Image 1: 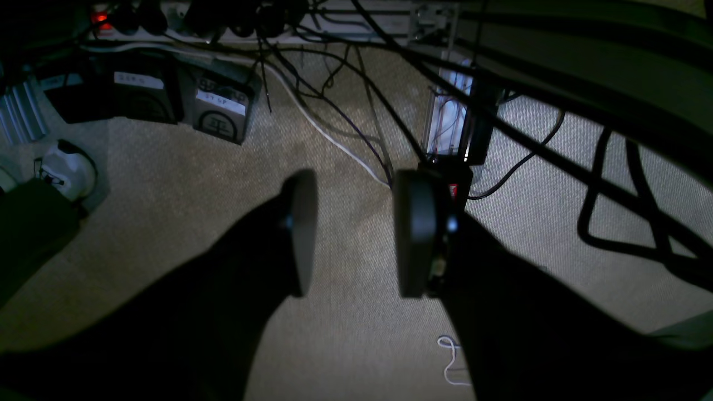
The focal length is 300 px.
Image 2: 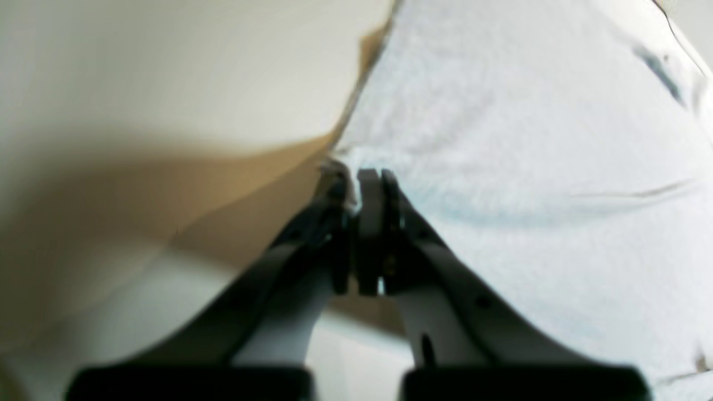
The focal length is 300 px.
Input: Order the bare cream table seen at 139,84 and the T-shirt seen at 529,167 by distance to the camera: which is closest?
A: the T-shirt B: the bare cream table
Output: B: the bare cream table
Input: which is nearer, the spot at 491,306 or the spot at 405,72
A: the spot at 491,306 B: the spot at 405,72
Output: A: the spot at 491,306
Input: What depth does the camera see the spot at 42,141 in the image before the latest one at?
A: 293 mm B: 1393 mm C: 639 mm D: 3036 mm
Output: C: 639 mm
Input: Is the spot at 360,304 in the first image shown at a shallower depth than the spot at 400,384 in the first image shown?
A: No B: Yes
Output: B: Yes
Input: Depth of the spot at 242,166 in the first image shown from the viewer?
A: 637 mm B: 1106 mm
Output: A: 637 mm
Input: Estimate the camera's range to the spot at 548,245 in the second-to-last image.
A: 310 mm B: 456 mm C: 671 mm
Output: C: 671 mm
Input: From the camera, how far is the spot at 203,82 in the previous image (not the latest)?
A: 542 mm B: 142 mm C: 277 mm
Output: A: 542 mm
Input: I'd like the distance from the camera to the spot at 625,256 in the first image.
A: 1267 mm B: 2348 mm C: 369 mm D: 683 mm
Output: D: 683 mm
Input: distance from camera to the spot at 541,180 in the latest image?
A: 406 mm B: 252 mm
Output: B: 252 mm
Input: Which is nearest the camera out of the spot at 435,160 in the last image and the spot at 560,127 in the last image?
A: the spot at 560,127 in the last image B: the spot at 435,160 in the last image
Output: B: the spot at 435,160 in the last image
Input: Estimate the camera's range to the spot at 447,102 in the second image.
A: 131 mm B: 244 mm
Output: B: 244 mm
